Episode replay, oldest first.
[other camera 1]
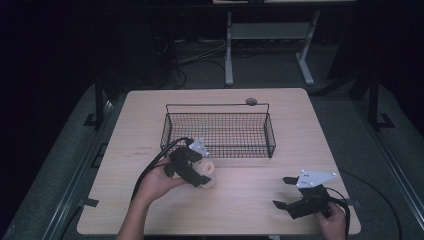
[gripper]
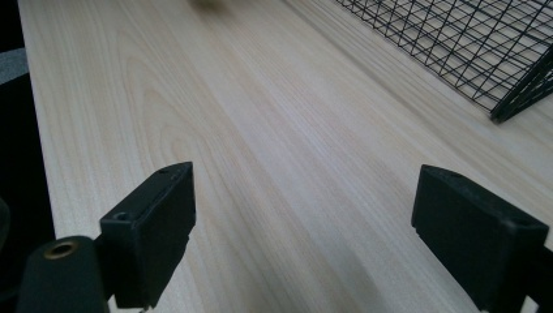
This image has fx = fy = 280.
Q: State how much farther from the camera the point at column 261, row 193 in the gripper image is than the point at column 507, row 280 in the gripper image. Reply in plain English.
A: The point at column 261, row 193 in the gripper image is farther by 3.3 inches.
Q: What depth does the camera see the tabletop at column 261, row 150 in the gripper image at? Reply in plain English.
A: The tabletop at column 261, row 150 in the gripper image sits about 6.4 inches away.
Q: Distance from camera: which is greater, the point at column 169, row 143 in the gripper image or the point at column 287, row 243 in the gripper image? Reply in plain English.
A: Looks like the point at column 169, row 143 in the gripper image.
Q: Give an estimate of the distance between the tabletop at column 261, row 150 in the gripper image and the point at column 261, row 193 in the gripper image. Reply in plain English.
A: Roughly 1.1 inches in a straight line.
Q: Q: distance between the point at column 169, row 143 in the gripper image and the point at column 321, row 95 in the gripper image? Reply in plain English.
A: My estimate is 3.9 inches.
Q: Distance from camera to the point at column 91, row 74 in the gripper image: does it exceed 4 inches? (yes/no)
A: yes
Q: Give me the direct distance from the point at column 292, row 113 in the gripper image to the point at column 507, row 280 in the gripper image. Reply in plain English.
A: 5.3 inches or so.
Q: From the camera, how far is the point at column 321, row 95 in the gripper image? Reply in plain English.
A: 7.3 inches.
